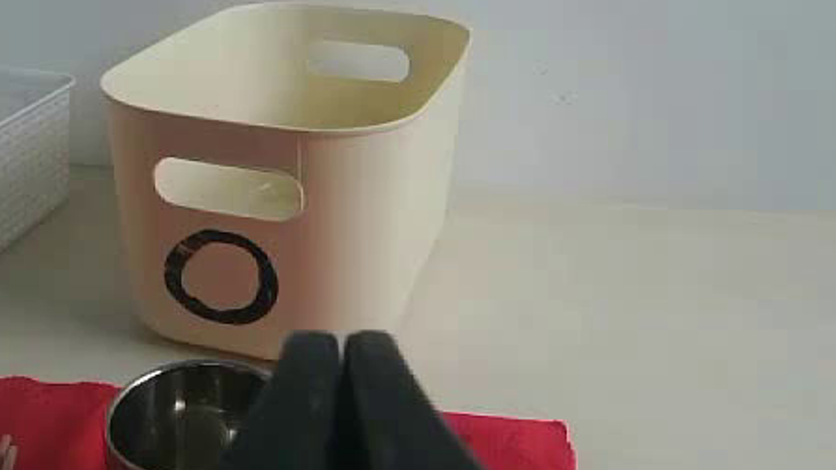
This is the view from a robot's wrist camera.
Q: For a person standing where the camera is and facing the same way, which hand, right or left, is nearer to the cream bin near (285, 169)?
A: Left
Q: Cropping away the half of the image without the part of the cream bin near (285, 169), which half would be kept, left or right?
A: Left
